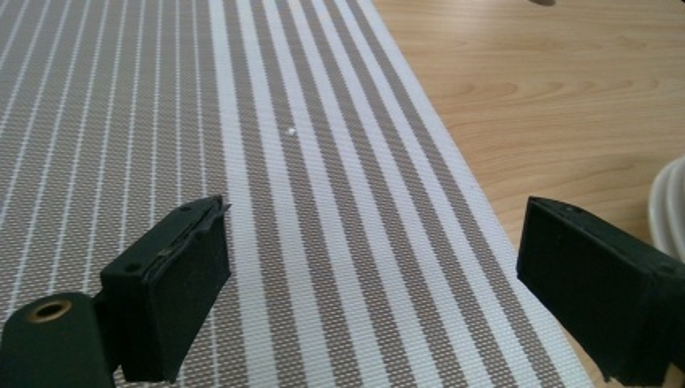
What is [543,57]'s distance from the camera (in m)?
0.332

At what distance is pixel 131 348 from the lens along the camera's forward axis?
62 millimetres

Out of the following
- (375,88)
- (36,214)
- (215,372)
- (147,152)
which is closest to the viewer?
(215,372)

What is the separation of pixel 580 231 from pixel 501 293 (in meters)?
0.116

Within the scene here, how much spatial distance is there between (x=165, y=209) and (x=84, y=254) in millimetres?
39

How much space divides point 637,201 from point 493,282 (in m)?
0.140

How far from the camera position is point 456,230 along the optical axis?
0.642 feet

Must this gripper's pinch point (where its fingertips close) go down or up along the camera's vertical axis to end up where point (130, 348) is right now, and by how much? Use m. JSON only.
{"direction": "down", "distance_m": 0.021}

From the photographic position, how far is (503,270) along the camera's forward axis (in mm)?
185

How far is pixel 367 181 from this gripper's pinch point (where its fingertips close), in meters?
0.095

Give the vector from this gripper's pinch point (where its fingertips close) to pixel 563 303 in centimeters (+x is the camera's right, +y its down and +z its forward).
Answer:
(4.0, 1.8, -3.3)

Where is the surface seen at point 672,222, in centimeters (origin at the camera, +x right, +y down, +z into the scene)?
(15.9, 1.4, 16.6)

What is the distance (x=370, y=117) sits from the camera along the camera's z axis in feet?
0.785

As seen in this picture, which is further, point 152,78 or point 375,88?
point 375,88

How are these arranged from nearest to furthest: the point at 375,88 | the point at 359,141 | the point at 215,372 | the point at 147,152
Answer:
1. the point at 215,372
2. the point at 147,152
3. the point at 359,141
4. the point at 375,88

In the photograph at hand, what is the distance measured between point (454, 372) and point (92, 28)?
31.3 cm

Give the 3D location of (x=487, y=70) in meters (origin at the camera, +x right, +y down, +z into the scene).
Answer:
(0.126, -0.106, 0.301)

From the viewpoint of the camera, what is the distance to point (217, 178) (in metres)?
0.191

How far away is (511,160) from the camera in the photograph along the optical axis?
237mm

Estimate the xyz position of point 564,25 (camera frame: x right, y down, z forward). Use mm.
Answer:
(245, -184, 380)

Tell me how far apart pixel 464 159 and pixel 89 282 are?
0.707 ft

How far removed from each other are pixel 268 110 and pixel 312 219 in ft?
0.277

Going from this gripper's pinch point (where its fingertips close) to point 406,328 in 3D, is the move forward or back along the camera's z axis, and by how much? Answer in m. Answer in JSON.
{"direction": "forward", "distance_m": 0.048}

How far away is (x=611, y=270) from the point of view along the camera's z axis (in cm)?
6.7

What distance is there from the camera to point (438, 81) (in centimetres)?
27.8

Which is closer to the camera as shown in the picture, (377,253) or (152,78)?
(377,253)

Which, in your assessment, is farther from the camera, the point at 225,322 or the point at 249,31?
the point at 249,31
